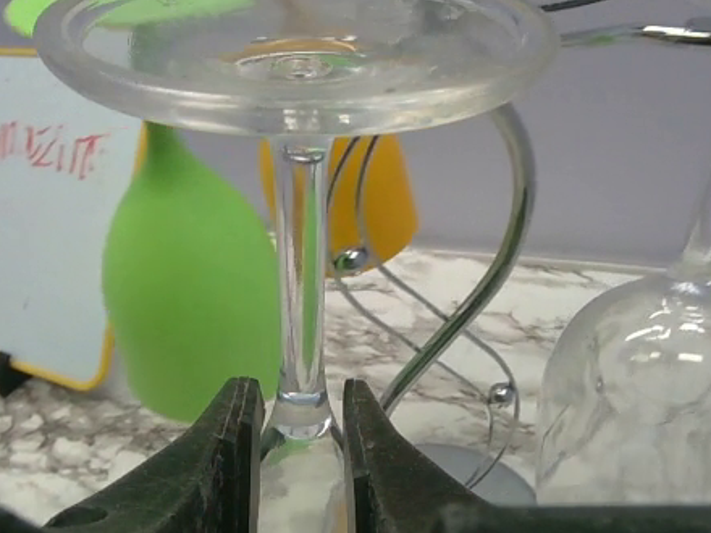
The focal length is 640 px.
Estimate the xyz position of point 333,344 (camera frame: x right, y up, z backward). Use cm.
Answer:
(-2.0, -7.2, -57.3)

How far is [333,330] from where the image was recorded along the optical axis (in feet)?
1.932

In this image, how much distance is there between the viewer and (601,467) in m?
0.190

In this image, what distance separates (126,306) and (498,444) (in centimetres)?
31.3

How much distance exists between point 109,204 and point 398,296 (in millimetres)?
281

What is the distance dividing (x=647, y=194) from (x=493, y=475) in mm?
337

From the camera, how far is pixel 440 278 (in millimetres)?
650

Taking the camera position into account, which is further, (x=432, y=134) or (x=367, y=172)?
(x=432, y=134)

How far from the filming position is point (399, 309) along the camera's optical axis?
609mm

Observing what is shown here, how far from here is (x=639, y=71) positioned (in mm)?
552

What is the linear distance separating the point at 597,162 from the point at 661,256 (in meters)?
0.123

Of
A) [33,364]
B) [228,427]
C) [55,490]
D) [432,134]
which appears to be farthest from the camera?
[432,134]

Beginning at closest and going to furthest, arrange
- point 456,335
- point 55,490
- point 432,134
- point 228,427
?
point 228,427 < point 456,335 < point 55,490 < point 432,134

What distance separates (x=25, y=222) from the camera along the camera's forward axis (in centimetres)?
54.8

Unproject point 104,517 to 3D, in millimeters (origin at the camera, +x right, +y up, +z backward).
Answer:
(-28, -28, -68)

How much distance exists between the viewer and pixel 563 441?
0.198 meters

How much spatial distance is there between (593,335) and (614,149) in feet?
1.476

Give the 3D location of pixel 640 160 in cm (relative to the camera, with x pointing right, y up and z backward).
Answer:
(25.9, 9.5, -59.4)

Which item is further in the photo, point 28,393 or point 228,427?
point 28,393

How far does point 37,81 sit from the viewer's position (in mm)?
556

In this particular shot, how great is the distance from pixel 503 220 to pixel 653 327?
49.5cm

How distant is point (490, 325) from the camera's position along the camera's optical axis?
581mm

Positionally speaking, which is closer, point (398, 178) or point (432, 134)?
point (398, 178)
